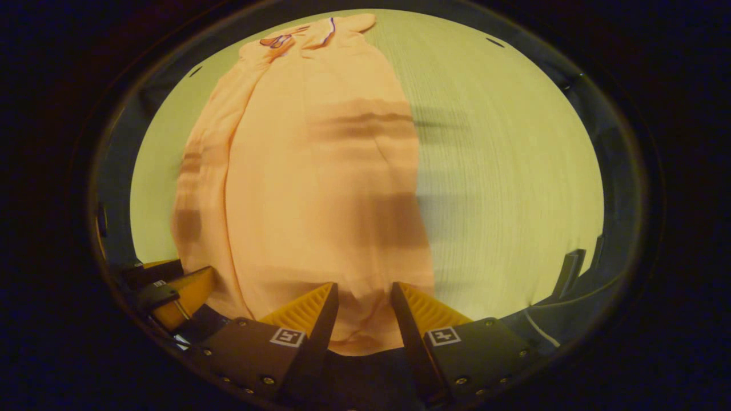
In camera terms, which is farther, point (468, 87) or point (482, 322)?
point (468, 87)

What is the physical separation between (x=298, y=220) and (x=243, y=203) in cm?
5.4

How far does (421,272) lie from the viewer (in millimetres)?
130

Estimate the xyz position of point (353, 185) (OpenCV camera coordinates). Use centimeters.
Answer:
(-0.9, -2.0, 12.9)

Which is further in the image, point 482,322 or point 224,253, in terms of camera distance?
point 224,253

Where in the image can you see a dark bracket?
(569, 268)

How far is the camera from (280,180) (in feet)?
0.42

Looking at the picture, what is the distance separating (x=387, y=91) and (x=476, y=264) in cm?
18.8

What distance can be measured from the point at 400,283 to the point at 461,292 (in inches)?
2.32

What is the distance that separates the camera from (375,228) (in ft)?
0.43

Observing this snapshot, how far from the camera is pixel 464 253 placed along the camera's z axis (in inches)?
5.08

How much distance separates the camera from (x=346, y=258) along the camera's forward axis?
130 millimetres

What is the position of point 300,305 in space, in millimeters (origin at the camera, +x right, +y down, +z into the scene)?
(-43, 71, 99)

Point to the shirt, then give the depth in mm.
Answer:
(308, 171), 128 mm

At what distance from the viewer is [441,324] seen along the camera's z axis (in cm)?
7.6

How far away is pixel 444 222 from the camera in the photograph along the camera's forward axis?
0.428 feet

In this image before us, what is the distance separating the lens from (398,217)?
13.1 centimetres

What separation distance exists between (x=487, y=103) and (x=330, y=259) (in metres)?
0.23
